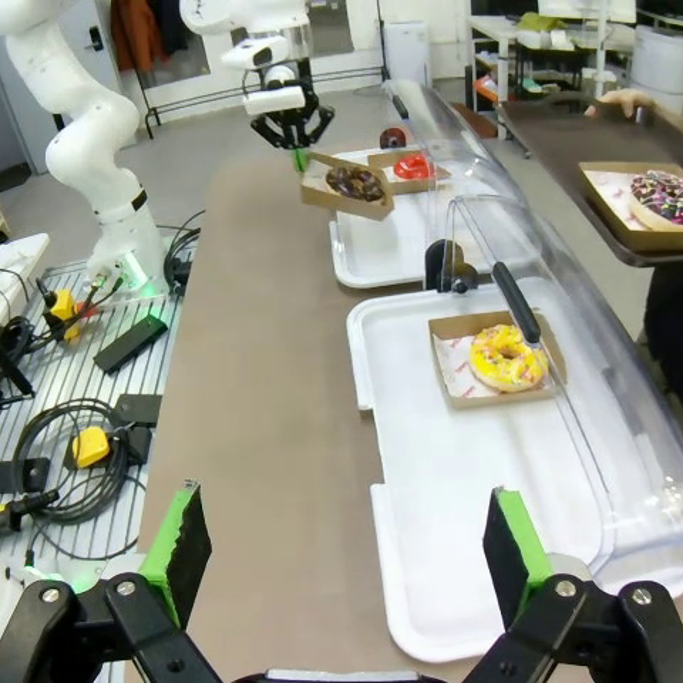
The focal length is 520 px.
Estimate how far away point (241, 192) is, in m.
1.028
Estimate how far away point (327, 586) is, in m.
0.452
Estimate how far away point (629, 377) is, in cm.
37.4
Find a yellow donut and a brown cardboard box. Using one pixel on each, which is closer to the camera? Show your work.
Yellow donut: pixel (507, 363), depth: about 56.7 cm
Brown cardboard box: pixel (316, 192), depth: about 71.6 cm
Comparison: 56.7 < 71.6
Closer to the camera: yellow donut
